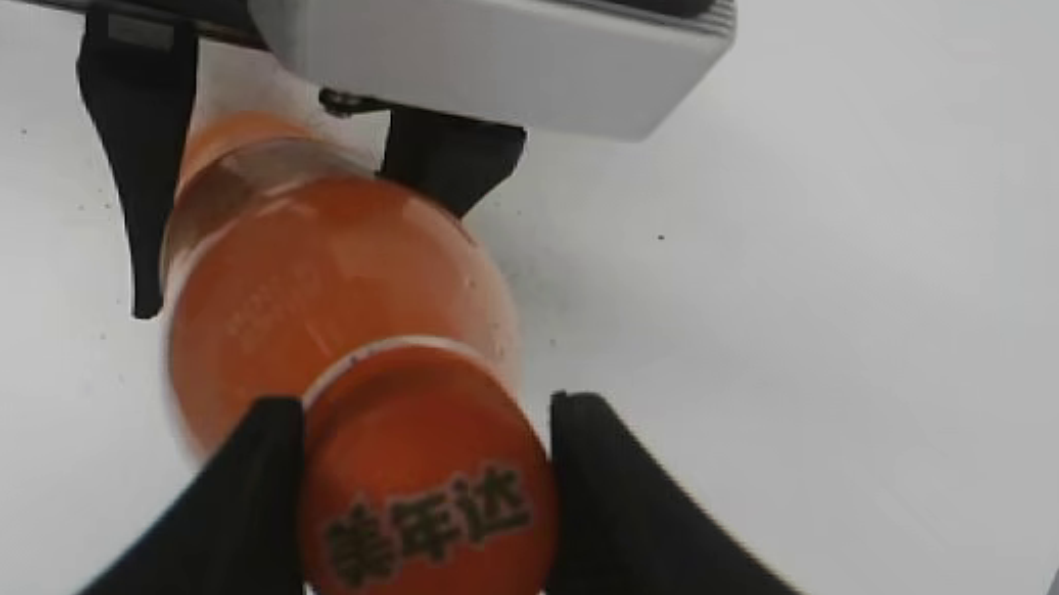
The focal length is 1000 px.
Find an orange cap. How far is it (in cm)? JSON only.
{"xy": [428, 501], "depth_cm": 10.0}
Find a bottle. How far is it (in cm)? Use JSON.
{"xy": [328, 287], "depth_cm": 13.5}
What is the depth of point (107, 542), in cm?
33.9
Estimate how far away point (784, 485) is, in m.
0.41
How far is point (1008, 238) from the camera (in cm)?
41.1
